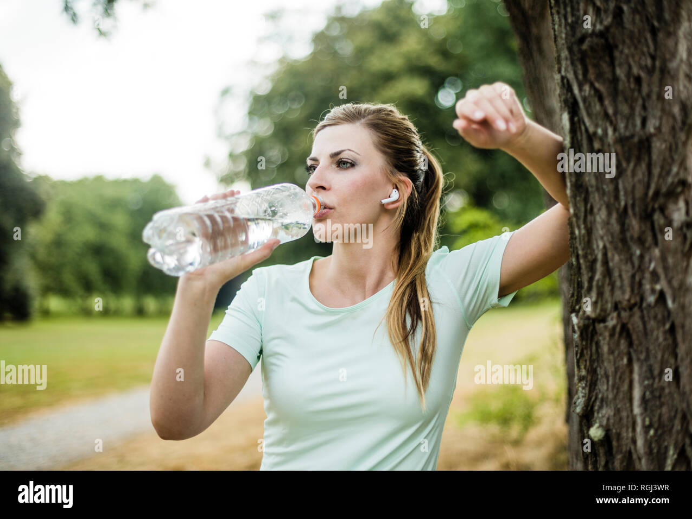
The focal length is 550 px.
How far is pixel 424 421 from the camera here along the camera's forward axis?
195 cm

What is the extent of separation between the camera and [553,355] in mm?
6488

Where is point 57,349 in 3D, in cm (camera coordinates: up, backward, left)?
(-276, -1673, 882)

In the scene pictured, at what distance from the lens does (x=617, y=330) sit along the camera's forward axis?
136cm

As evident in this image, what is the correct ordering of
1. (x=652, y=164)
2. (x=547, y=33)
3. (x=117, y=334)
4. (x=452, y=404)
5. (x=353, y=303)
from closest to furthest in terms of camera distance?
(x=652, y=164)
(x=353, y=303)
(x=547, y=33)
(x=452, y=404)
(x=117, y=334)

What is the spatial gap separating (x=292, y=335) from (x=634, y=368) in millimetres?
1174

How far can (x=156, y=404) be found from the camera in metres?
1.73

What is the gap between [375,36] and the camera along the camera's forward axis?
68.6 feet

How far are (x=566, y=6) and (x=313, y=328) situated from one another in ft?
4.38

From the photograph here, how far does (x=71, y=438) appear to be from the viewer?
29.1 feet

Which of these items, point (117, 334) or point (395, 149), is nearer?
point (395, 149)

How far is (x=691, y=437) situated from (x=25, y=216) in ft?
66.2

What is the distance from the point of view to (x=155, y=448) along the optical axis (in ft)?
26.8

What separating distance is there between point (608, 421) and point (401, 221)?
4.49 ft

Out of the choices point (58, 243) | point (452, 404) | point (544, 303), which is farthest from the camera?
point (58, 243)

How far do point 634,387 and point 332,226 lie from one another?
1.31 metres

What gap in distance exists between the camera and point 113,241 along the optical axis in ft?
110

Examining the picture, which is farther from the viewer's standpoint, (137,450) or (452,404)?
(452,404)

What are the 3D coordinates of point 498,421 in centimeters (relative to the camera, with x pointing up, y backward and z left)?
(-188, -636, -177)

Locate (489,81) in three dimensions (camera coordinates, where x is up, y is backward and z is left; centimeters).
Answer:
(569, -1751, -459)

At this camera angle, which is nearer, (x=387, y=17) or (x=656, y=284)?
(x=656, y=284)

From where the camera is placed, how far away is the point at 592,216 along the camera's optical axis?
4.52 feet

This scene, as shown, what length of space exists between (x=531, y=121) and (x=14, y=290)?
71.2ft
